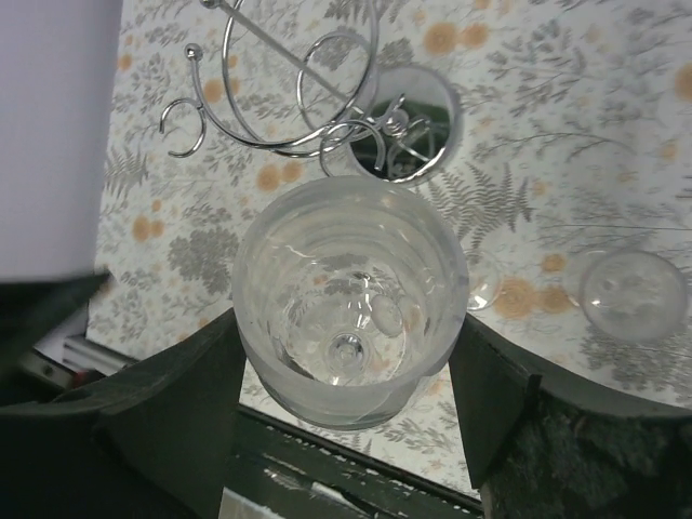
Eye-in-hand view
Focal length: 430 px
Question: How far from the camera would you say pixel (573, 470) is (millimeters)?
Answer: 64 millimeters.

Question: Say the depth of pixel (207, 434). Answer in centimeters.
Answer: 10.5 centimeters.

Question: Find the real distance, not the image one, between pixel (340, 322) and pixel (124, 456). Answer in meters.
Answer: 0.119 meters.

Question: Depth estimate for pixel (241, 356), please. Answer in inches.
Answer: 5.4 inches.

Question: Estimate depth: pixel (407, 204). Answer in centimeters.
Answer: 16.6 centimeters.

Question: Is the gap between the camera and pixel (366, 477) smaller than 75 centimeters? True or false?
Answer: True.

